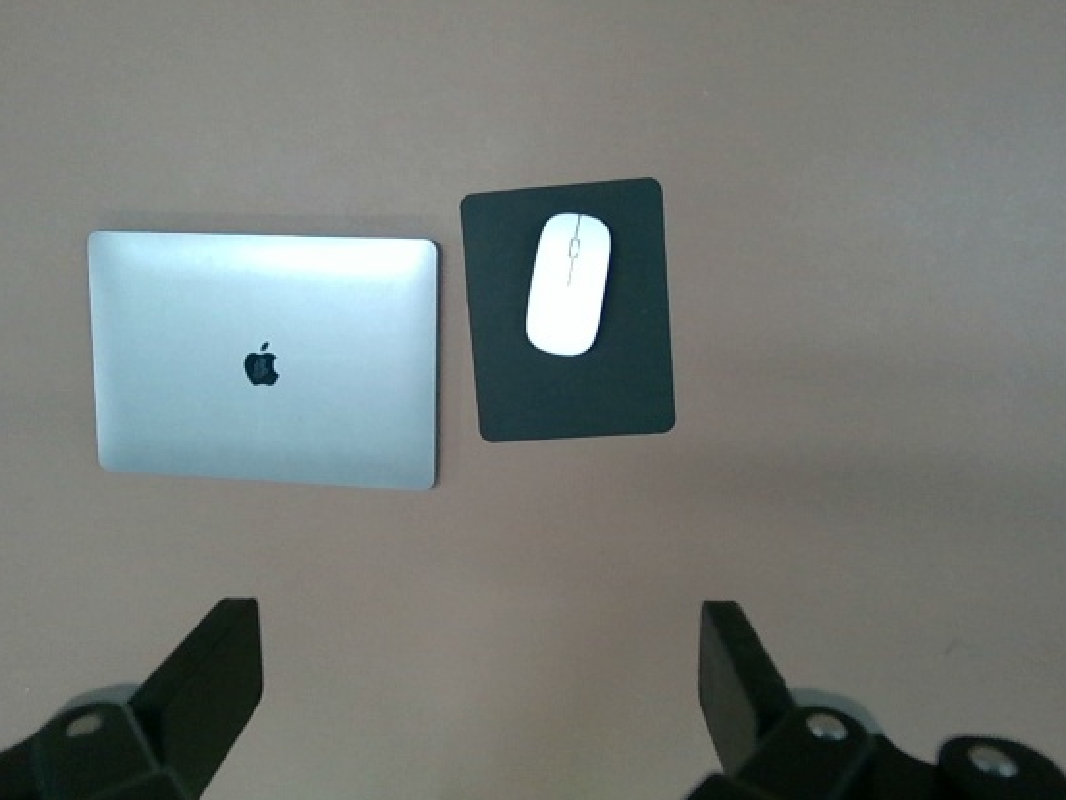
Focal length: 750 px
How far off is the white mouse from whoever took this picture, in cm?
The depth of the white mouse is 58.9 centimeters.
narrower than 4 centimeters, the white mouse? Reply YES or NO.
NO.
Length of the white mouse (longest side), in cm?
End to end, the white mouse spans about 11.2 centimeters.
